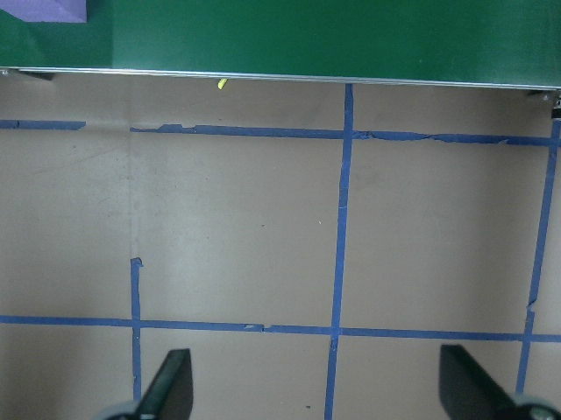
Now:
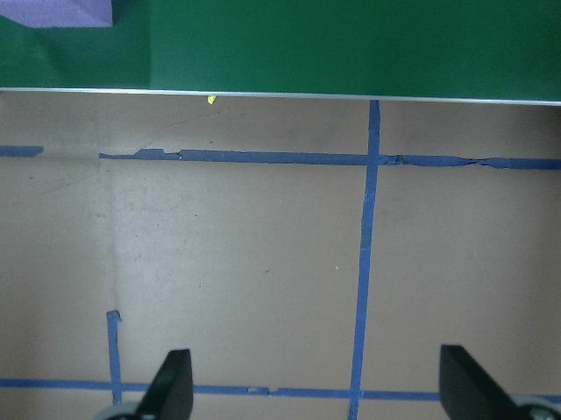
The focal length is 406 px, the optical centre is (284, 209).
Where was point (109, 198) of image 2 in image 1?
[136, 163]
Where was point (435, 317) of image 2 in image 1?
[400, 264]
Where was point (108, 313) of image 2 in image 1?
[131, 260]
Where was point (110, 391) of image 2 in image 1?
[130, 328]
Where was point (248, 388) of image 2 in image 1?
[246, 325]
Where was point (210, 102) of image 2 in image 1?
[220, 87]
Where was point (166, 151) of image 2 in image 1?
[183, 126]
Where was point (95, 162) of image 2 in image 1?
[126, 134]
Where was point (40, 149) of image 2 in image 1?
[83, 123]
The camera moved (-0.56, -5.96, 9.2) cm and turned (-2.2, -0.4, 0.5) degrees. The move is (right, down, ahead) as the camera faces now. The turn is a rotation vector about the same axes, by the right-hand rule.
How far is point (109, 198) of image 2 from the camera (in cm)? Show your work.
Match in image 1: (136, 163)
Lens distortion: small
Without the rotation = (136, 163) rotated by (2.2, 0.4, -0.5) degrees = (138, 149)
Parallax in y = 149 - 198 = -49 px
Pixels from centre = 149 - 209 = -60 px
Depth = (focal length × move down - pixels from centre × move ahead) / parallax = (406 × (-5.96) - (-60) × 9.2) / (-49) = (-2419.76 - (-552)) / (-49) = -1867.76 / (-49) = 38.1 cm
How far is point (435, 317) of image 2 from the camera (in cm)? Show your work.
Match in image 1: (400, 264)
Lens distortion: small
Without the rotation = (400, 264) rotated by (2.2, 0.4, -0.5) degrees = (403, 247)
Parallax in y = 247 - 317 = -70 px
Pixels from centre = 247 - 209 = 38 px
Depth = (focal length × move down - pixels from centre × move ahead) / parallax = (406 × (-5.96) - 38 × 9.2) / (-70) = (-2419.76 - 349.6) / (-70) = -2769.36 / (-70) = 39.6 cm
